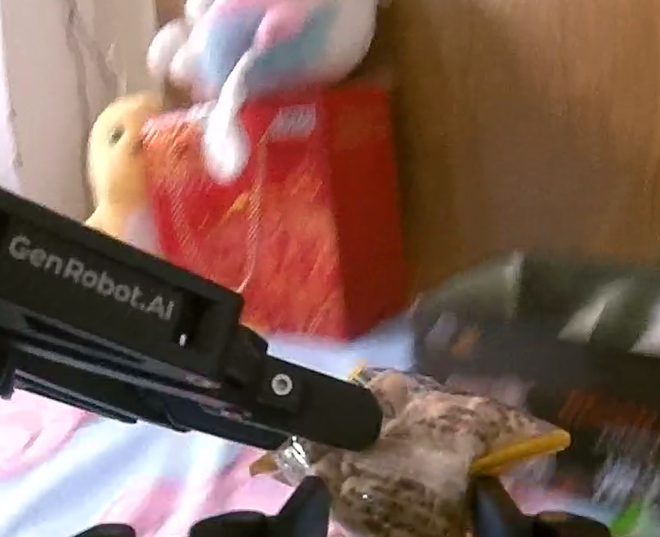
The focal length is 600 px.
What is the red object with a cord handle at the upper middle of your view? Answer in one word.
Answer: Bag
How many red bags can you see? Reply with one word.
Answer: One
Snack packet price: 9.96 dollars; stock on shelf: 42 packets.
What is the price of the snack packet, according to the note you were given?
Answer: The snack packet costs 9.96 dollars.
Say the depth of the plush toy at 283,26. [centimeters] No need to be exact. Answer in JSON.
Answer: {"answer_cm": 40}
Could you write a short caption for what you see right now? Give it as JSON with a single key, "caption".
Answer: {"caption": "A black gripper holds a clear packet with speckled contents above a pink and blue cloth, with a red bag and soft toys behind."}
